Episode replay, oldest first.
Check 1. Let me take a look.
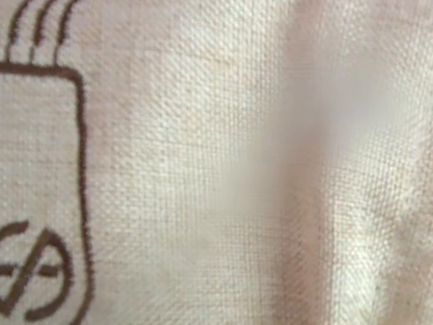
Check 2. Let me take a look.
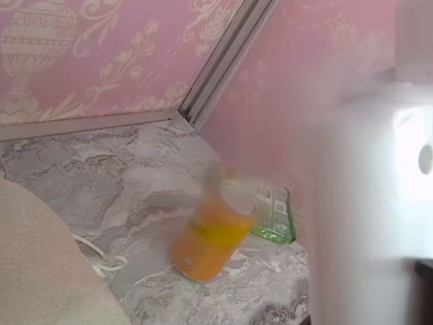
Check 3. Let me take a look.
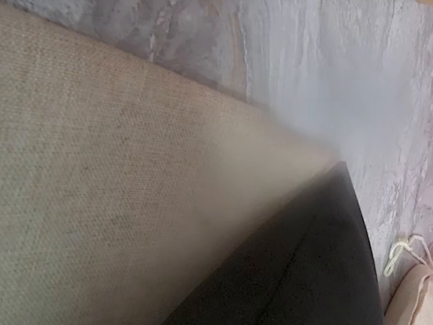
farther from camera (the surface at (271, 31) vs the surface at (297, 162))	surface at (297, 162)
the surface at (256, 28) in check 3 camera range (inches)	8.8
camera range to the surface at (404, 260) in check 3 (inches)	17.6
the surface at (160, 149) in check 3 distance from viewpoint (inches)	8.1
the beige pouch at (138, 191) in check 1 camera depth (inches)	3.9
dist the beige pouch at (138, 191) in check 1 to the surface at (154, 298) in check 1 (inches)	0.8
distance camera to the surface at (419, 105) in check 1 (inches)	3.4
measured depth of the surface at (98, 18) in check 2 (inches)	24.6
